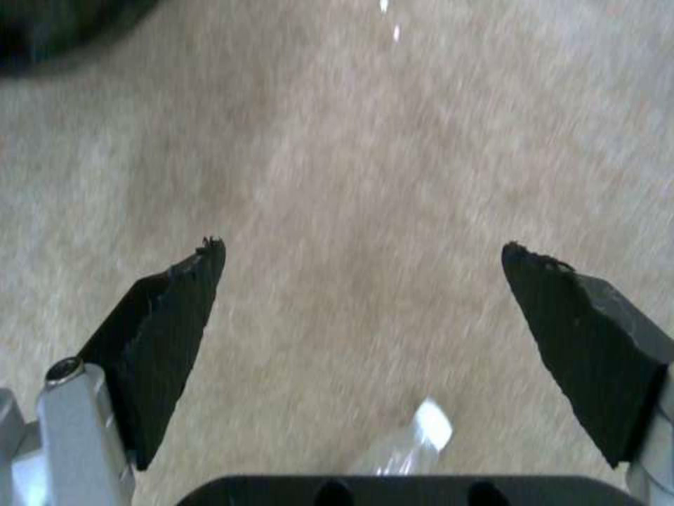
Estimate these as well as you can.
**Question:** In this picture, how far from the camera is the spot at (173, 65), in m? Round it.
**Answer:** around 0.35 metres

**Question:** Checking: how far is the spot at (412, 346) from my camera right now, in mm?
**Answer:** around 342 millimetres

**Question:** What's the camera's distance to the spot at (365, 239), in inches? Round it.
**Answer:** around 14 inches

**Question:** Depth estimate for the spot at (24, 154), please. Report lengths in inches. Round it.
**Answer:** around 13 inches

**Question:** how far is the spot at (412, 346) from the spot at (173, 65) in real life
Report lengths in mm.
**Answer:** around 321 millimetres

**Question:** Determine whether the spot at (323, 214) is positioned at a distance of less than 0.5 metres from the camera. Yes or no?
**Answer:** yes

